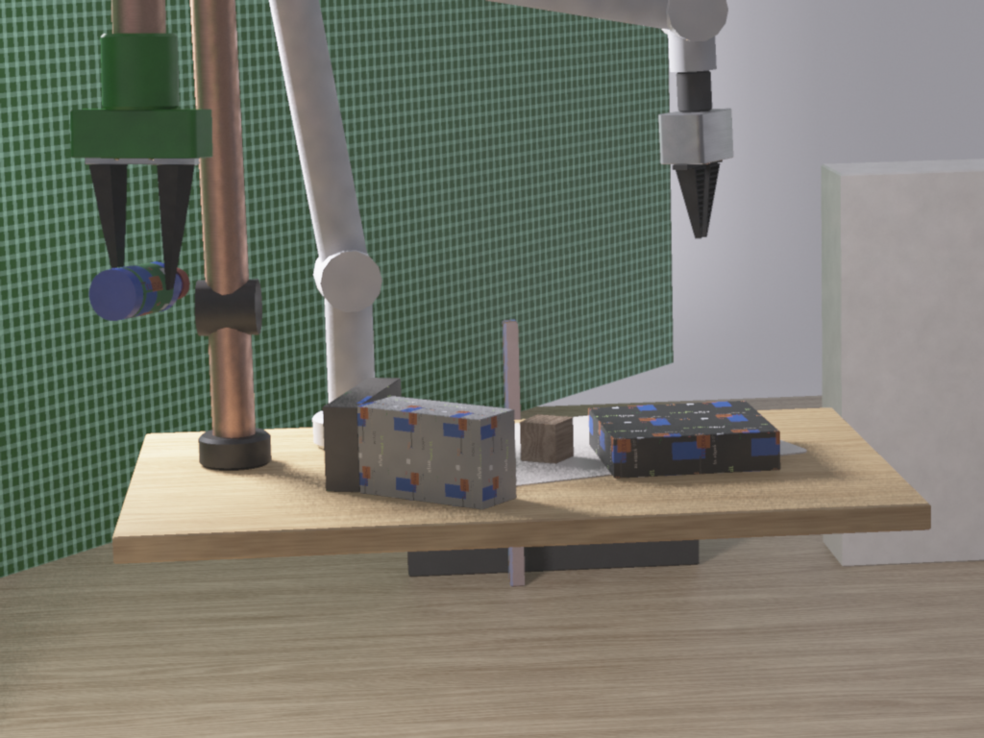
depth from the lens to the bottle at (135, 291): 7.6ft
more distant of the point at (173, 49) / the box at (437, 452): the box at (437, 452)
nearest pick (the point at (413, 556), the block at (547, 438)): the block at (547, 438)
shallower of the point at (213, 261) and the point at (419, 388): the point at (213, 261)
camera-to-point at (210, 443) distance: 9.7ft
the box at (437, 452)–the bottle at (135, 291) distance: 1.7ft
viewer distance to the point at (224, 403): 9.7ft
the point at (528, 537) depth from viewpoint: 8.8ft
